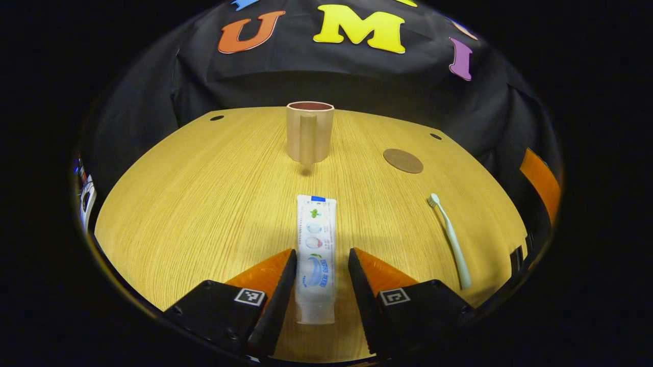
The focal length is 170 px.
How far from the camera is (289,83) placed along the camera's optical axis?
0.454m

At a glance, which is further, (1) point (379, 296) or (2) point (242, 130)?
(2) point (242, 130)

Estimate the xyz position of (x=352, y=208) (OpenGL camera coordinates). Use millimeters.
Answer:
(34, -27, -190)

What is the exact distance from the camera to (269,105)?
0.520 meters

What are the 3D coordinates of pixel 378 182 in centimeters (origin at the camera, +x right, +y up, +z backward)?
(7.9, 1.0, -23.1)

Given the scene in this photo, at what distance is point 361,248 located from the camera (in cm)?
15.0

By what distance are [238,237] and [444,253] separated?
236 millimetres

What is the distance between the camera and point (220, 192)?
0.609 ft

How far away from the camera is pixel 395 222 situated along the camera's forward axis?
0.582 feet

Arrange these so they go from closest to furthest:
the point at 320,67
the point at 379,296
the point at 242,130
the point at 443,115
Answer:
1. the point at 379,296
2. the point at 242,130
3. the point at 320,67
4. the point at 443,115

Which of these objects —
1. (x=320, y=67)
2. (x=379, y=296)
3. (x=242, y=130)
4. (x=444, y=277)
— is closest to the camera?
(x=379, y=296)

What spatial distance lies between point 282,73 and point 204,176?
1.595 ft

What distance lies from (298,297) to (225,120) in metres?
0.544

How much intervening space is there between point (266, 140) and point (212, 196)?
0.578 ft

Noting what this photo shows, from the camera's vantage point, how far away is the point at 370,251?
0.149 m

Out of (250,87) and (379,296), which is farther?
(250,87)

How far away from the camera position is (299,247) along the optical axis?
13.6cm

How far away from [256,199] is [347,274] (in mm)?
140

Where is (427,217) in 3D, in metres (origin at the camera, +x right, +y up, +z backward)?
(0.138, -0.045, -0.185)

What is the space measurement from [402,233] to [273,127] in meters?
0.365

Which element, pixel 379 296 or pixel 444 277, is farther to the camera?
pixel 444 277

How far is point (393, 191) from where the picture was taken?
0.217 m

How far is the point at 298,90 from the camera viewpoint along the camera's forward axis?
47.7cm
